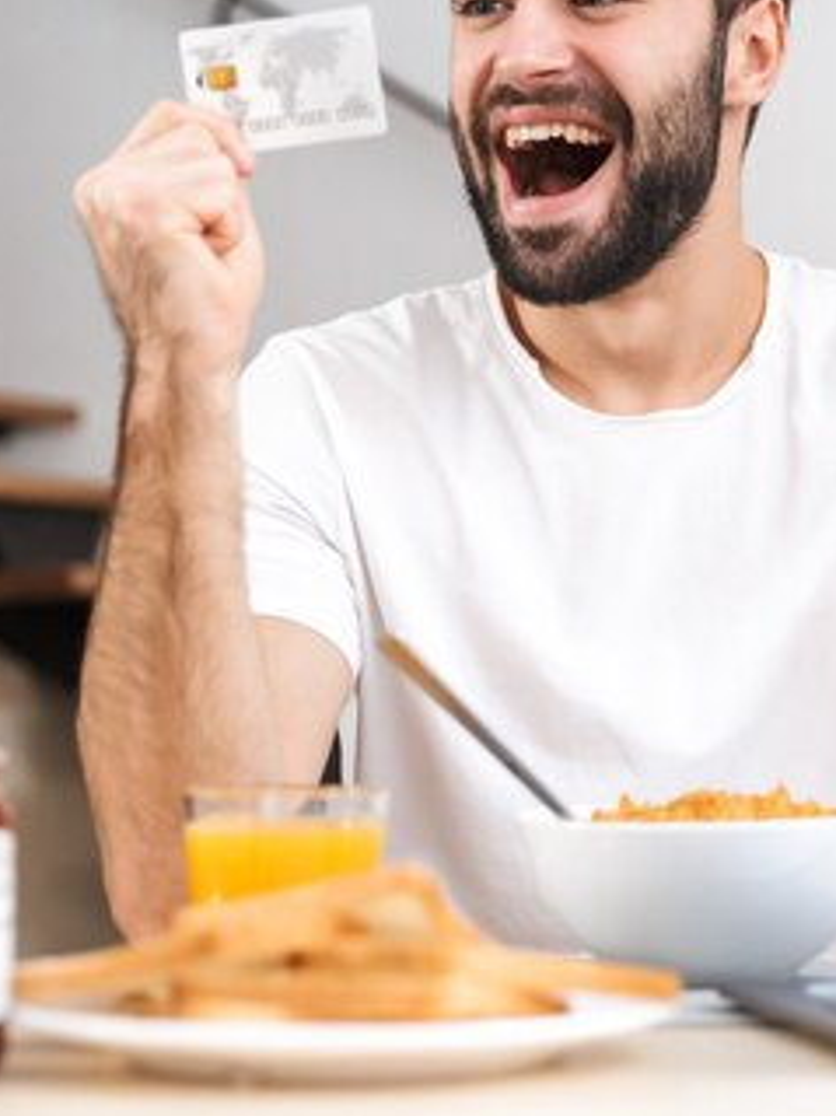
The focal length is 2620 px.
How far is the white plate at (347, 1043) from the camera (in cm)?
77.5
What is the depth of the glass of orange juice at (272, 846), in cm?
100.2
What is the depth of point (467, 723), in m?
1.188
